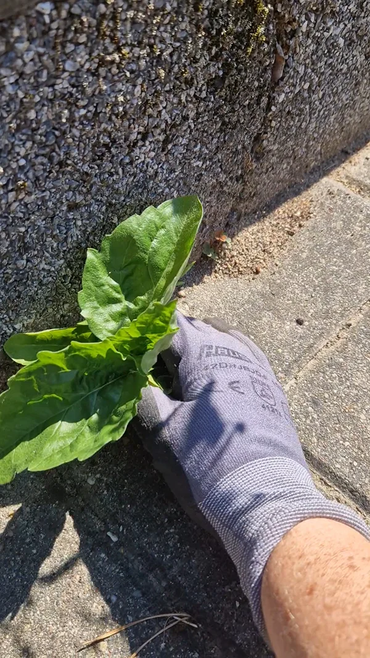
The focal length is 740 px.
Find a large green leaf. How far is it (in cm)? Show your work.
Position in the image: (137, 264)
Edges: (89, 325), (197, 197)
Span in the image = sqrt((197 - 89)**2 + (325 - 197)**2) = 167 px
Real span ~ 10.8 cm
Depth = focal length * real span / span in the image = 740 * 10.8 / 167 = 47.9 cm
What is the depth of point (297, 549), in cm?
42.1
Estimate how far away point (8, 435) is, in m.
0.44
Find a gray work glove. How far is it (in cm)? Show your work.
Position in the image: (232, 448)
Edges: (179, 313), (263, 631)
Span in the image = sqrt((263 - 179)**2 + (631 - 313)**2) = 329 px
Real span ~ 21.3 cm
Depth = focal length * real span / span in the image = 740 * 21.3 / 329 = 47.9 cm
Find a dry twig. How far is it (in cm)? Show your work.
Position in the image: (133, 623)
Edges: (78, 649), (188, 615)
Span in the image = sqrt((188 - 78)**2 + (649 - 615)**2) = 115 px
Real span ~ 7.3 cm
Depth = focal length * real span / span in the image = 740 * 7.3 / 115 = 47.0 cm
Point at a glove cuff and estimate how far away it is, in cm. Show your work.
Position in the image: (266, 517)
Edges: (231, 557), (308, 470)
Span in the image = sqrt((308 - 231)**2 + (557 - 470)**2) = 116 px
Real span ~ 7.0 cm
Depth = focal length * real span / span in the image = 740 * 7.0 / 116 = 44.7 cm
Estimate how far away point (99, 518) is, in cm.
49.3
